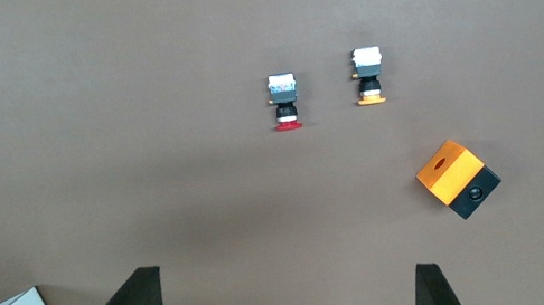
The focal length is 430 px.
L/R offset from the jaws to the yellow-capped button at column 367, row 76: 8.3 cm right
jaw tip to the orange block at column 457, row 178 distance: 43.5 cm
move to the red-capped button at column 284, row 103 in tool frame: 2.9 cm left, 2.6 cm up, 43.6 cm forward
the yellow-capped button at column 367, row 76 depth from viewpoint: 58.7 cm
wrist cam up-down from the gripper axis to the yellow-capped button at column 367, row 76: 6.3 cm up
